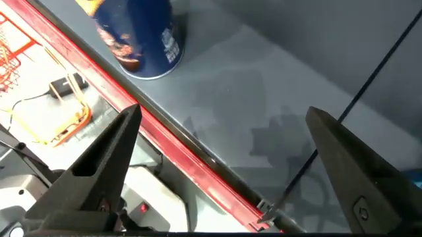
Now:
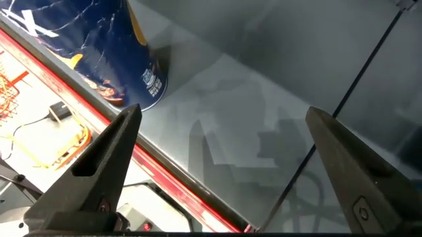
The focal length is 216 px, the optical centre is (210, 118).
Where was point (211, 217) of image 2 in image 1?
[223, 191]
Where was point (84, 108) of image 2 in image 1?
[93, 72]
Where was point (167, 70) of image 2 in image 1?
[184, 37]
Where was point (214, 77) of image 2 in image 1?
[232, 49]
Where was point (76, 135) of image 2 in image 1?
[76, 113]
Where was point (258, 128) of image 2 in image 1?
[276, 104]
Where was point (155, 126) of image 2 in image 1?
[168, 95]
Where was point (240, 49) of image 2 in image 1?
[260, 22]
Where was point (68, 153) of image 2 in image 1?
[67, 130]
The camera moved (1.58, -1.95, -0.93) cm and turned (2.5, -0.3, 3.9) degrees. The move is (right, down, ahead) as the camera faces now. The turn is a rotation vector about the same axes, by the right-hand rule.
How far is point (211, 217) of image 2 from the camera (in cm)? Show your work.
Same point in image 1: (223, 191)
Lens distortion: small
Corrected for the turn = (223, 191) rotated by (-2.5, 0.3, -3.9) degrees = (230, 201)
Shift in x = 230 - 211 = 19 px
Pixels from centre = 230 - 210 = 20 px
Depth = (focal length * move right - pixels from centre * move ahead) / shift = (216 * 1.58 - 20 * (-0.93)) / 19 = (341.28 - (-18.6)) / 19 = 359.88 / 19 = 18.9 cm
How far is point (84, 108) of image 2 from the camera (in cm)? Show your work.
Same point in image 1: (93, 72)
Lens distortion: small
Corrected for the turn = (93, 72) rotated by (-2.5, 0.3, -3.9) degrees = (93, 90)
Shift in y = 90 - 108 = -18 px
Pixels from centre = 90 - 118 = -28 px
Depth = (focal length * move down - pixels from centre * move ahead) / shift = (216 * (-1.95) - (-28) * (-0.93)) / (-18) = (-421.2 - 26.04) / (-18) = -447.24 / (-18) = 24.8 cm
